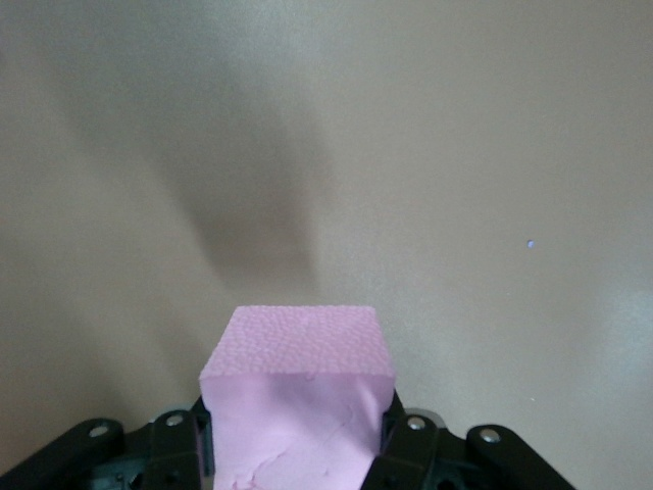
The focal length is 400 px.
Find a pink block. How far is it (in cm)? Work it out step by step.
Position in the image: (298, 378)
Edge pixels: (203, 398), (391, 398)
Size in pixels = 391 − 203 = 188 px
True size ≈ 5.8 cm
Distance = focal length × true size ÷ size in pixels = 400 × 5.8 ÷ 188 = 12.3 cm
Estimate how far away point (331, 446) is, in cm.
12.3
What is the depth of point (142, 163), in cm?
25.1
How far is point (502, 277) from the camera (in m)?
0.284
